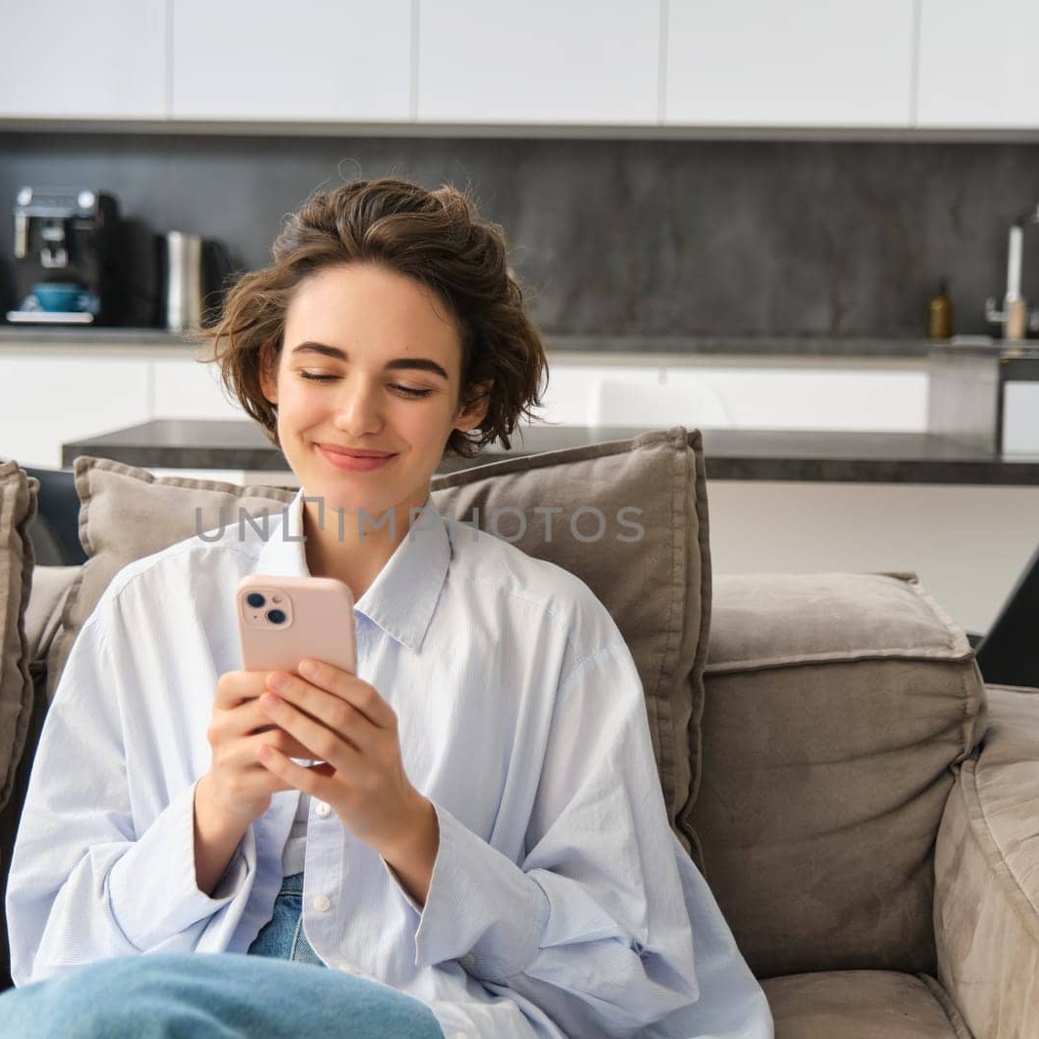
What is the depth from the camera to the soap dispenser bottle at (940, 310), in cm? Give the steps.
Opposite edges: (942, 279), (940, 341)
Physical size parallel to the image plane ≈ 19.8 cm
Apparent size = √((942 - 940)² + (341 - 279)²) = 62 px
Focal length ≈ 1520 px
Depth = focal length × physical size / apparent size = 1520 × 19.8 / 62 = 485.4 cm
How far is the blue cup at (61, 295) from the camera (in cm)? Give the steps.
Opposite edges: (31, 296), (92, 298)
Physical size parallel to the image plane ≈ 19.1 cm
Apparent size = √((92 - 31)² + (298 - 296)²) = 61 px
Depth = focal length × physical size / apparent size = 1520 × 19.1 / 61 = 475.9 cm
